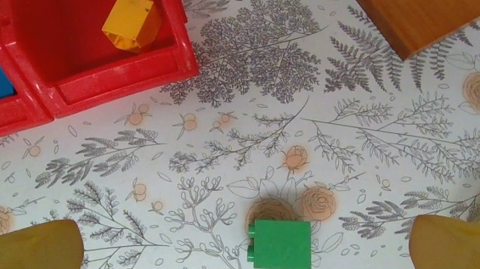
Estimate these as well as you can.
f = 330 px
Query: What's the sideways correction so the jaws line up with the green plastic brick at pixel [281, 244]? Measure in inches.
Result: Right by 1.0 in
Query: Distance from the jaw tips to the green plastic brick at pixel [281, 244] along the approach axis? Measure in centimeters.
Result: Roughly 9.4 cm
